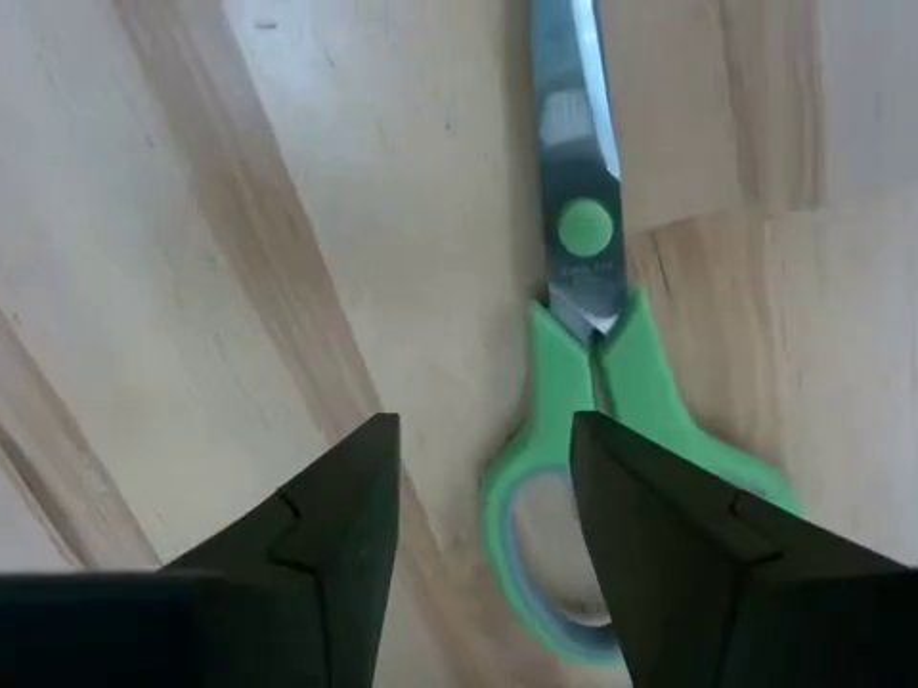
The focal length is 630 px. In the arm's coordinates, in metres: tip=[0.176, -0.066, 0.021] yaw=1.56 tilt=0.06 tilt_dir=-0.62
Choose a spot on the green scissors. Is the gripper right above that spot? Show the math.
Green scissors: pixel (593, 331)
Going straight down, the gripper lands at: (494, 362)
Offset right in the image ≈ 0.020 m
Offset up in the image ≈ 0.010 m
Image right, in the arm's axes = (cos(yaw), sin(yaw)) = (cos(1.56), sin(1.56)) = (0.011, 1.000)
Image up, in the arm's axes = (-sin(yaw), cos(yaw)) = (-1.000, 0.011)
Move = offset right × image right + offset up × image up = 0.020 × (0.011, 1.000) + 0.010 × (-1.000, 0.011) = (-0.010, 0.020) m
New position = tip + move = (0.176, -0.066) + (-0.010, 0.020) = (0.166, -0.046) m
Distance to move = √((-0.010)² + 0.020²) = 0.022 m
Lined up (within 0.02 m)? 0.022 ≥ 0.02, so no
